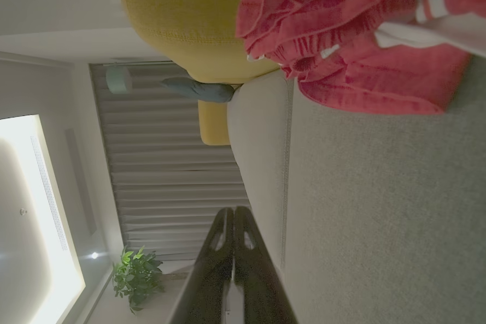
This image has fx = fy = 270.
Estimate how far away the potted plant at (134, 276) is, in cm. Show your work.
Real size ≈ 70.7 cm
Edge pixels: (115, 293), (156, 259)
Apparent size = √((156 − 115)² + (293 − 259)²) = 53 px
Depth = focal length × real size / apparent size = 270 × 70.7 / 53 = 360.2 cm
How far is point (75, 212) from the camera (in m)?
3.586
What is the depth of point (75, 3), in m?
1.574
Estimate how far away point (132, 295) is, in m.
3.530
